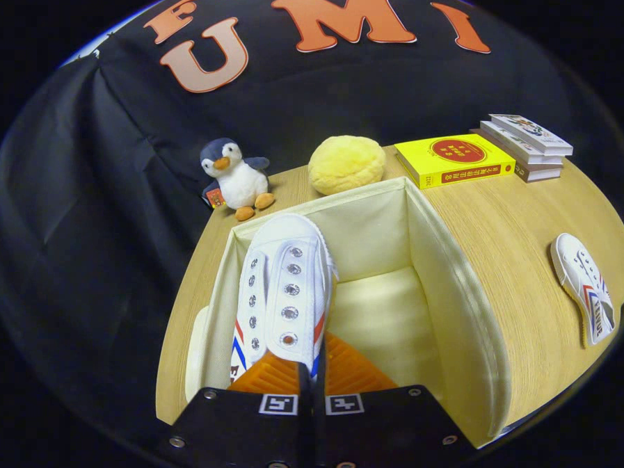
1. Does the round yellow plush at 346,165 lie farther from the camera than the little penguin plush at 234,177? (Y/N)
N
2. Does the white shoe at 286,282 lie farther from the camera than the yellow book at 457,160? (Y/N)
N
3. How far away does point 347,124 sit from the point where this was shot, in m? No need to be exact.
Roughly 0.63 metres.
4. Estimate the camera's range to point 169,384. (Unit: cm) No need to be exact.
26 centimetres or so.
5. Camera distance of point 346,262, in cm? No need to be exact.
That's 28 centimetres.
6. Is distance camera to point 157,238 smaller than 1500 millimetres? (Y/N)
Y
